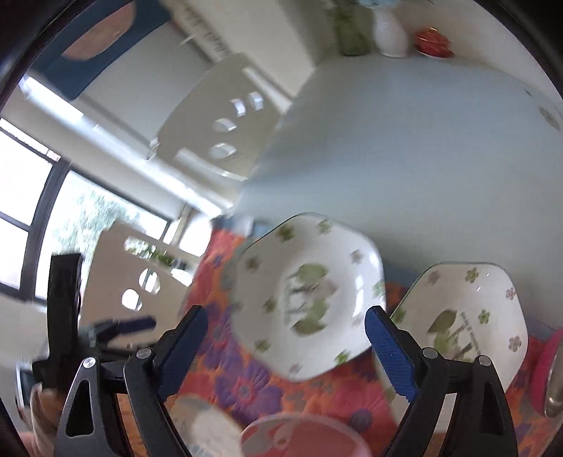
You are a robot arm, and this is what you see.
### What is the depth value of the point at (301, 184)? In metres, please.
0.333 m

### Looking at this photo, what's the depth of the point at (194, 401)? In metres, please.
0.278 m

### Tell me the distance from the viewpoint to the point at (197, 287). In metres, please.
0.346 m

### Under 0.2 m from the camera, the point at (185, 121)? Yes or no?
No

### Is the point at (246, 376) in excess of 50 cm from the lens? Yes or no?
No

